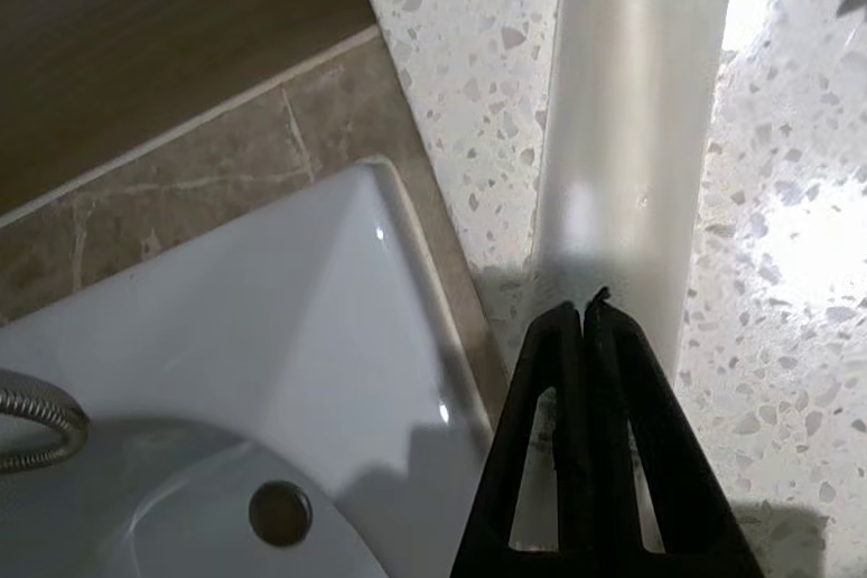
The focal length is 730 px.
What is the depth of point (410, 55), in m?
0.164
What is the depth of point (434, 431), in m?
0.442
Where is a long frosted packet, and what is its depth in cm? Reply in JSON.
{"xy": [627, 119], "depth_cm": 14.2}
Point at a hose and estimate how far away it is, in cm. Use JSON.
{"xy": [71, 426], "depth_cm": 48.4}
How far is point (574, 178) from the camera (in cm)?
14.5
